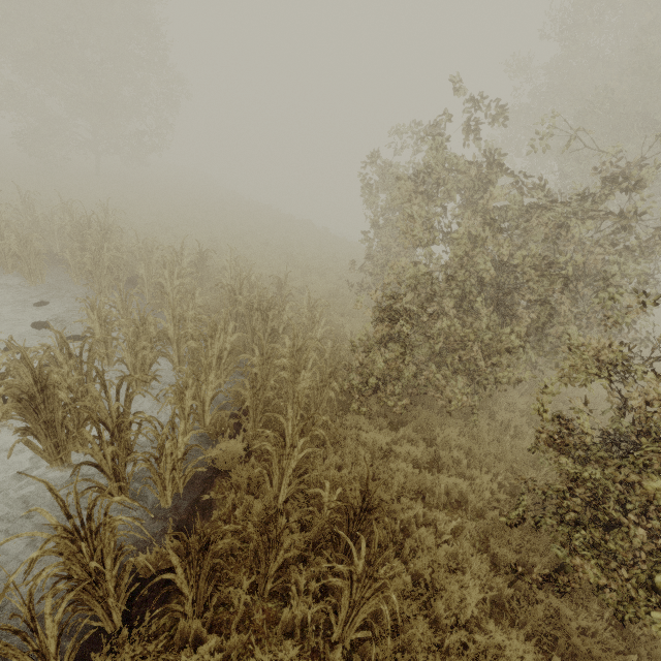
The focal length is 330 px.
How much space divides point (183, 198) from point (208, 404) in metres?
23.5

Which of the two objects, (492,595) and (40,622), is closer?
(40,622)

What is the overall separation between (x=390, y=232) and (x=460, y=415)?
6.07m

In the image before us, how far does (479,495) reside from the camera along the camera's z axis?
221 inches

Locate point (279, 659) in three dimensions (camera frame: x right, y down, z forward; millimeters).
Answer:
(-478, 3075, 3090)

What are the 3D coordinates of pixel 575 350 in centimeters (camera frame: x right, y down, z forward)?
(272, 22, 367)

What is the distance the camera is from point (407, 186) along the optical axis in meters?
6.72

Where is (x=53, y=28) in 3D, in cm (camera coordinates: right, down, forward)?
(-1386, -1510, 1652)

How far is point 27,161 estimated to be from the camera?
24406 millimetres

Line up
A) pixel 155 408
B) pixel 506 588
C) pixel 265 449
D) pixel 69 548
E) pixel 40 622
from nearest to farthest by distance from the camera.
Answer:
1. pixel 69 548
2. pixel 40 622
3. pixel 506 588
4. pixel 265 449
5. pixel 155 408

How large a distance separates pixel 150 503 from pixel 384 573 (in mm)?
3298

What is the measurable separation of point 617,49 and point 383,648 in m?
21.2

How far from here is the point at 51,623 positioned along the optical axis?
8.71ft

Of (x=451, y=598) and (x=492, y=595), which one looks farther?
(x=492, y=595)

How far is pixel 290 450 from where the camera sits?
172 inches

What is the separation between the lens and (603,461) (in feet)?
12.2

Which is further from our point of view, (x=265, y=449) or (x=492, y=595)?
(x=265, y=449)

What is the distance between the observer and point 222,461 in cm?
507

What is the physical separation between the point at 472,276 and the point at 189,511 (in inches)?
235

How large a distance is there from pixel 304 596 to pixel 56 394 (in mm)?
3932

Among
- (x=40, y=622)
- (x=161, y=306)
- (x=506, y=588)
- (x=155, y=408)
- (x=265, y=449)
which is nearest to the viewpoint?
(x=40, y=622)

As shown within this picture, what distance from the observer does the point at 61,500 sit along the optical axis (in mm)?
2725
